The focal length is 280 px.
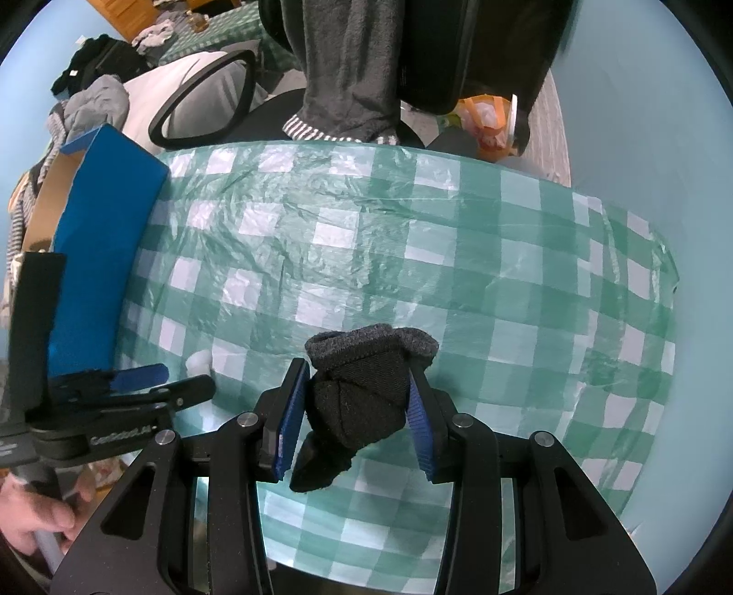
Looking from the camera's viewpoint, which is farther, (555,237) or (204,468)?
(555,237)

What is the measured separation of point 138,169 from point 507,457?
367mm

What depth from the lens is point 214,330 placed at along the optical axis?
0.713 ft

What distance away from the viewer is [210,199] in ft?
0.781

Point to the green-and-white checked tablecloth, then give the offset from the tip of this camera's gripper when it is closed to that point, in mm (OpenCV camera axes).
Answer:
[458, 256], offset (73, -65, 62)

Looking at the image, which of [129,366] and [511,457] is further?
[129,366]

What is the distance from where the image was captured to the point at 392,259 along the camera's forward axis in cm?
20.0

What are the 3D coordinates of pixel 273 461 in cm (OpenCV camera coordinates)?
(-2.2, 4.5, 6.5)

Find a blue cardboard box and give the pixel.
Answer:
(101,256)

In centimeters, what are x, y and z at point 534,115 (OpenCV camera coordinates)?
(60.6, -61.3, 66.3)

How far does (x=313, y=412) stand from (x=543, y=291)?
178 millimetres

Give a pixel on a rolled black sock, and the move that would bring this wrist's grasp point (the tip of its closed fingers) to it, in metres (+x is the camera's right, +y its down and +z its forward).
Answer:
(362, 403), offset (0.002, 0.004, -0.028)

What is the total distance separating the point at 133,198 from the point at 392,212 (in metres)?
0.273

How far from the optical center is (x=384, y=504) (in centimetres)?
17.3

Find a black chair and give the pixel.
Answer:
(434, 53)

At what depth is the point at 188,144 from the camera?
1.635 feet

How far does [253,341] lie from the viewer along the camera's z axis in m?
0.210

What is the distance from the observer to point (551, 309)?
0.565 ft

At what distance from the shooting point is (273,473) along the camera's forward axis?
64 millimetres

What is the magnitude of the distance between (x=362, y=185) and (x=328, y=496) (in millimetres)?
248

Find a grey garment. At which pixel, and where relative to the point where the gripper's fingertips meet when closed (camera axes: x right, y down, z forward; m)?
[348,69], offset (-0.011, -0.431, 0.245)

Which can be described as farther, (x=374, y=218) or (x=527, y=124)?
(x=527, y=124)
